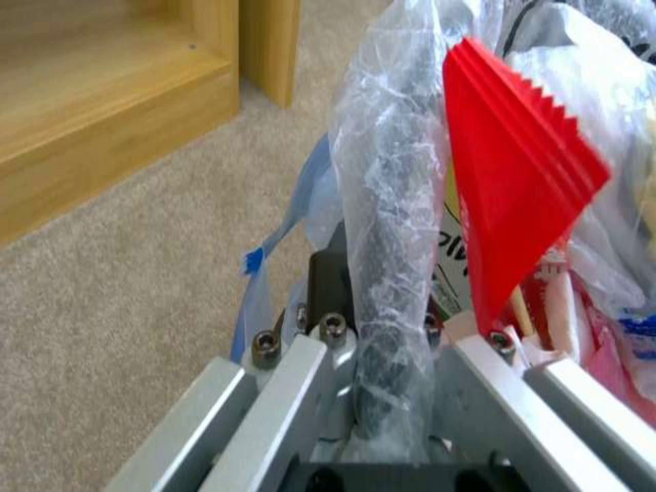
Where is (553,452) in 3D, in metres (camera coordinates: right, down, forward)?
(0.040, 0.028, 0.061)

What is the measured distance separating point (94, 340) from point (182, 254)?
0.447 ft

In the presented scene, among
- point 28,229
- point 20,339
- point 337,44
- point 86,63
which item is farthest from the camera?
point 337,44

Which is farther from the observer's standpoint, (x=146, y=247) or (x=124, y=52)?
(x=124, y=52)

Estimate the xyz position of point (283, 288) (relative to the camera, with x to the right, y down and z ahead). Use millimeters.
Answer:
(-69, 47, 485)

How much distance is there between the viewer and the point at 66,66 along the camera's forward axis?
52.6 cm

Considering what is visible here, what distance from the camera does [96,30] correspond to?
1.954 feet

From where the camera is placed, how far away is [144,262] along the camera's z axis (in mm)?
475

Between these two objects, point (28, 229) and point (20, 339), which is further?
point (28, 229)

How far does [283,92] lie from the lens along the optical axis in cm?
70.9

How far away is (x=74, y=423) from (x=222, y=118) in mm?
450

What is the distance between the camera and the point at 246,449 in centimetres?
6.5

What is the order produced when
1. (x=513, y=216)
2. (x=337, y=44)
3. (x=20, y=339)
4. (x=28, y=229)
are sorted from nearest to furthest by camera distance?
(x=513, y=216) → (x=20, y=339) → (x=28, y=229) → (x=337, y=44)

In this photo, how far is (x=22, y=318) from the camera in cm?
40.5

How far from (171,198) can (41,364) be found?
0.241m

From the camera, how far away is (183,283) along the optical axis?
468 mm

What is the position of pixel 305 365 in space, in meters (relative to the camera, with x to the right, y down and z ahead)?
(-0.006, 0.022, 0.083)

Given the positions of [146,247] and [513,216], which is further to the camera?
[146,247]

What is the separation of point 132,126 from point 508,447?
0.594m

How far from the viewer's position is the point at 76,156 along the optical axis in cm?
47.3

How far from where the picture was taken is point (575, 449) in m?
0.062

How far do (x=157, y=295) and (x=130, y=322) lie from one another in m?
0.041
